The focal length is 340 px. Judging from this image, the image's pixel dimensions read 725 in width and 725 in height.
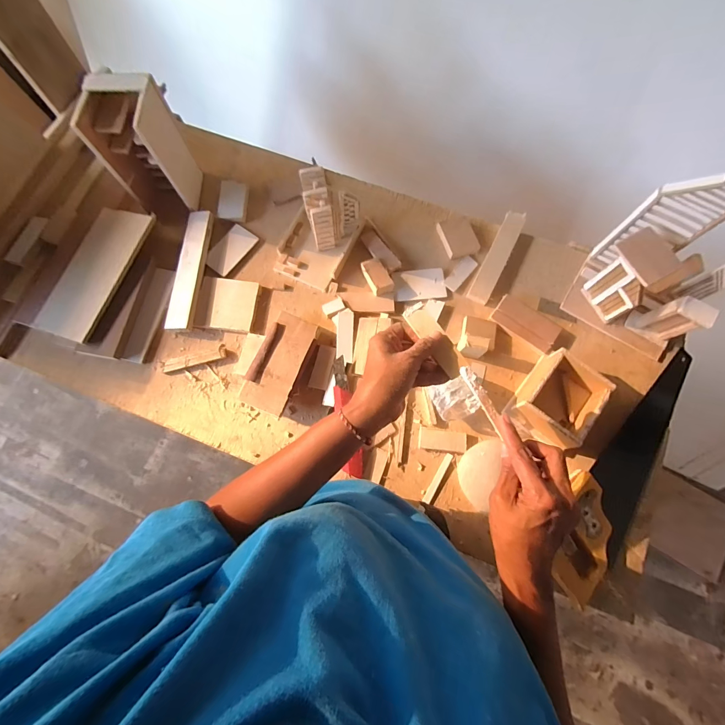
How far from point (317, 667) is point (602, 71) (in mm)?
1105

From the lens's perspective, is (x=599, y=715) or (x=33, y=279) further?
(x=599, y=715)

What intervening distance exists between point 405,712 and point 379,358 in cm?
24.2

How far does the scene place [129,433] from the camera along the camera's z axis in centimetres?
133.0

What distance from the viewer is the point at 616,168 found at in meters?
0.822

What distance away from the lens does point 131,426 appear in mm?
1329

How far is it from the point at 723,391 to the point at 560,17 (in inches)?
50.20

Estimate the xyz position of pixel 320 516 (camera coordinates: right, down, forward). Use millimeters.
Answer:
(-34, 125, 280)

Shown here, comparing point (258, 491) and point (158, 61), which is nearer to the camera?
point (258, 491)

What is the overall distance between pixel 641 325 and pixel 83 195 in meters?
0.970

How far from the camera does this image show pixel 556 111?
819 mm

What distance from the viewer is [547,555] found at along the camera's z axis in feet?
0.942

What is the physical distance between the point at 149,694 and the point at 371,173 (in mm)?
1113

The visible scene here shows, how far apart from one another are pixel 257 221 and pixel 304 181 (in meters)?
0.135

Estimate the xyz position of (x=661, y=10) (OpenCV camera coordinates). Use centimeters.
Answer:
(56.2, -66.1, 64.6)

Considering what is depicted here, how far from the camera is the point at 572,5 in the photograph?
69.8cm

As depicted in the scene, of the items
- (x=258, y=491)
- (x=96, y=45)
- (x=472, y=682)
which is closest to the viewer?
(x=472, y=682)

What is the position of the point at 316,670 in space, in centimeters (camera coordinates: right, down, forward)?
(-2.4, 15.9, 17.8)

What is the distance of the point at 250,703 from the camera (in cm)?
15.9

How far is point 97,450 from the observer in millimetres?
1322

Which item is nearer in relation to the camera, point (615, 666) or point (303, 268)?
point (303, 268)

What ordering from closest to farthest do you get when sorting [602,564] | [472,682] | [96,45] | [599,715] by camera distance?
[472,682] < [602,564] < [96,45] < [599,715]

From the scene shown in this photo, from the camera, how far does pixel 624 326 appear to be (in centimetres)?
55.7
